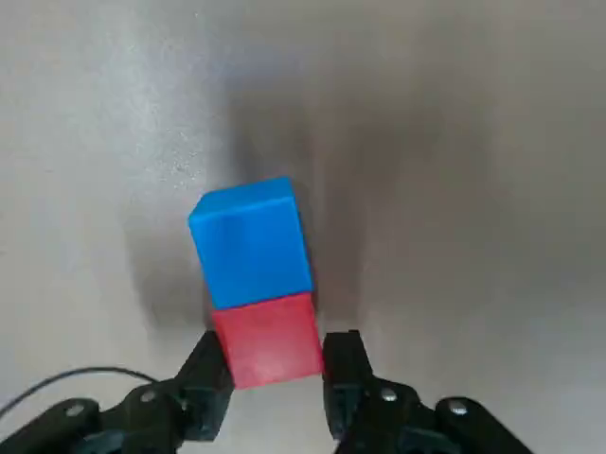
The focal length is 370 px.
Prompt: Confirm or deny: the red block at (270, 340) is wider than 2 centimeters.
Response: Yes

